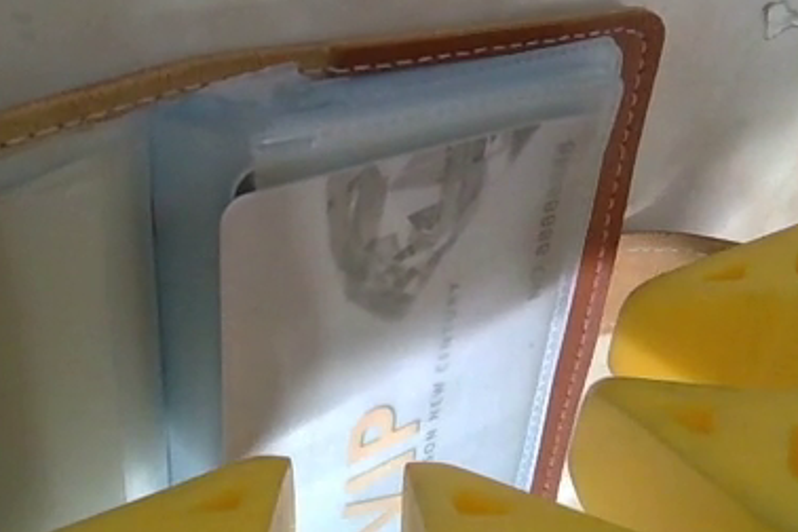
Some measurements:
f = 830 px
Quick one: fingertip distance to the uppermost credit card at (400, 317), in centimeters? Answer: 2.2 cm
